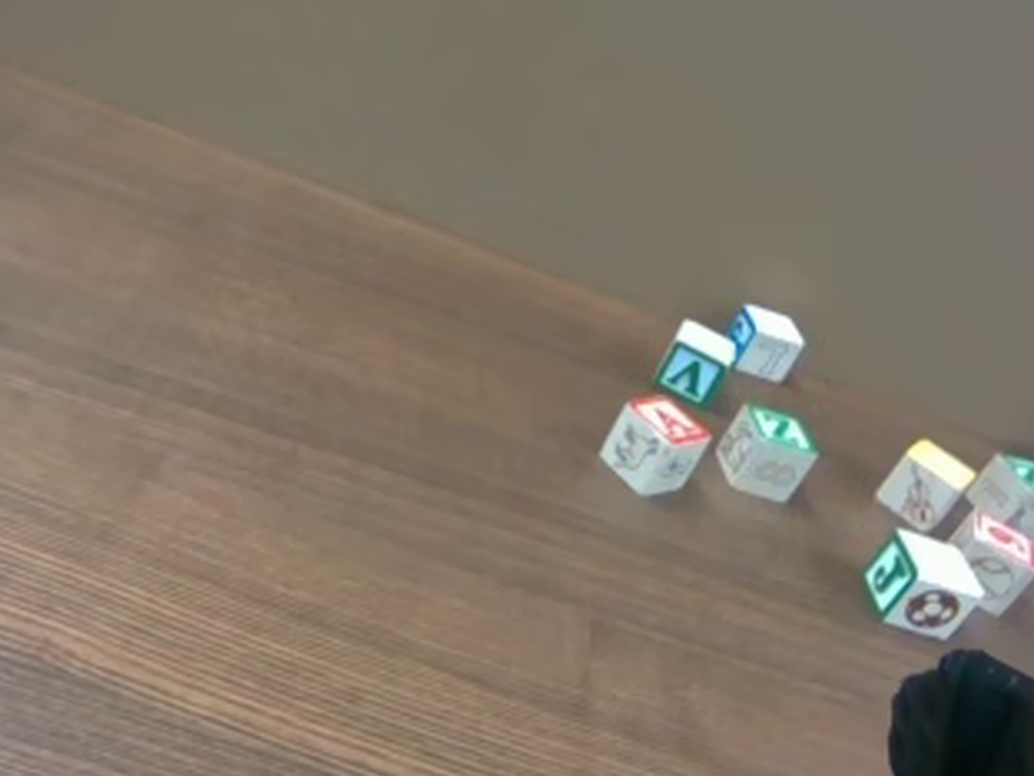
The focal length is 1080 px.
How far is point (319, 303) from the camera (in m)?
0.506
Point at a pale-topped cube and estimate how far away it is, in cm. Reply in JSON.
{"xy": [922, 585], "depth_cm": 43.8}
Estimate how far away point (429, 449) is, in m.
0.439
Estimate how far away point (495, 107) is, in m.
0.586
